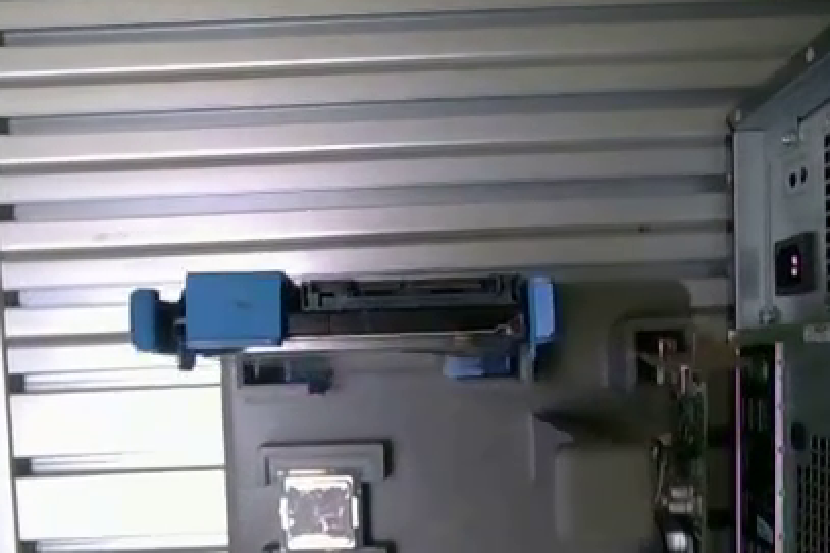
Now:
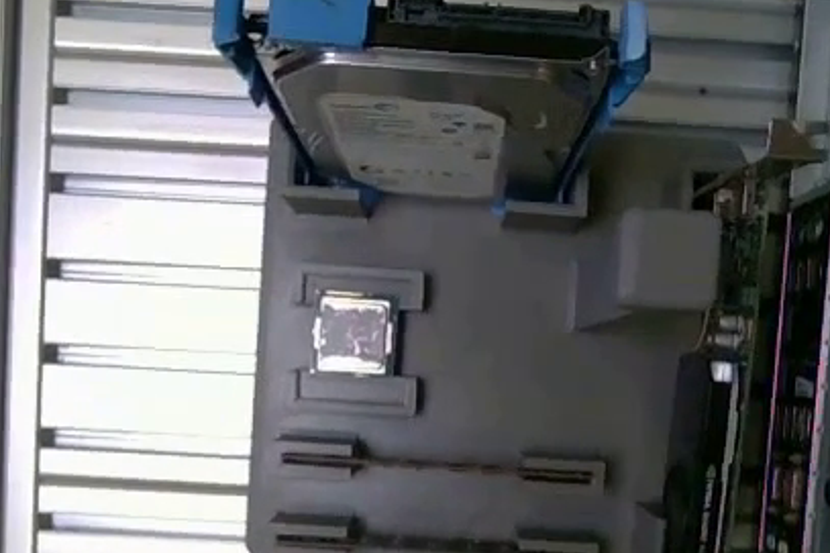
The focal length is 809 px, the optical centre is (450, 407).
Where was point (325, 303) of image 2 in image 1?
[289, 484]
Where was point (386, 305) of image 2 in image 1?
[349, 480]
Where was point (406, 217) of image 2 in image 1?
[360, 388]
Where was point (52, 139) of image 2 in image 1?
[8, 343]
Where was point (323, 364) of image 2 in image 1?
[293, 543]
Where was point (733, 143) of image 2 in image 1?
[676, 281]
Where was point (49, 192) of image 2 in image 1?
[11, 394]
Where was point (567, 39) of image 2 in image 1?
[479, 309]
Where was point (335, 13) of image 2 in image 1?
[249, 313]
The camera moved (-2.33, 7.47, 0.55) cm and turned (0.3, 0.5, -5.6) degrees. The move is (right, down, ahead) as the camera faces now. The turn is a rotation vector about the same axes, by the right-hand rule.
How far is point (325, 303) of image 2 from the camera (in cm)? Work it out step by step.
In image 1: (289, 484)
Lens distortion: small
Without the rotation = (289, 484) rotated by (-0.3, -0.5, 5.6) degrees = (275, 472)
Parallax in y = 472 - 303 = 169 px
Pixels from centre = 472 - 407 = 65 px
Depth = (focal length * move down - pixels from centre * move ahead) / parallax = (809 * 7.47 - 65 * 0.55) / 169 = (6043.23 - 35.75) / 169 = 6007.48 / 169 = 35.5 cm
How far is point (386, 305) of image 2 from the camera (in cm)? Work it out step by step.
In image 1: (349, 480)
Lens distortion: small
Without the rotation = (349, 480) rotated by (-0.3, -0.5, 5.6) degrees = (335, 474)
Parallax in y = 474 - 305 = 169 px
Pixels from centre = 474 - 407 = 67 px
Depth = (focal length * move down - pixels from centre * move ahead) / parallax = (809 * 7.47 - 67 * 0.55) / 169 = (6043.23 - 36.85) / 169 = 6006.38 / 169 = 35.5 cm
